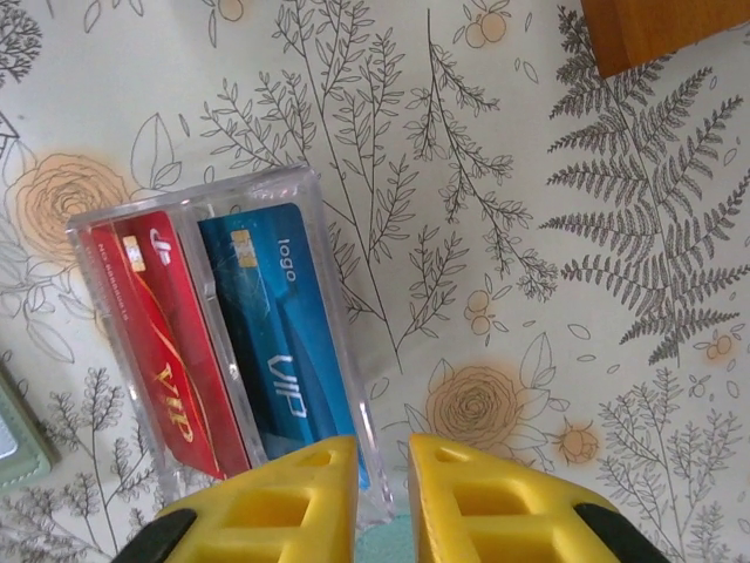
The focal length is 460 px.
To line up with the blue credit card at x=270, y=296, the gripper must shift left.
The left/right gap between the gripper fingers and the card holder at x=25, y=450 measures 13.1 centimeters to the left.
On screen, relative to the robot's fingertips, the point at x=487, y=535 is lower.
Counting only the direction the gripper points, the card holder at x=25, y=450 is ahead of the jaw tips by 5.6 centimeters.
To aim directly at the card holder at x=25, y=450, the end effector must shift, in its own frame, down.
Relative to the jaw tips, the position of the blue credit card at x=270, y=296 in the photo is higher.
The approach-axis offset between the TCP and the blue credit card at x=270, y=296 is 4.6 centimeters.
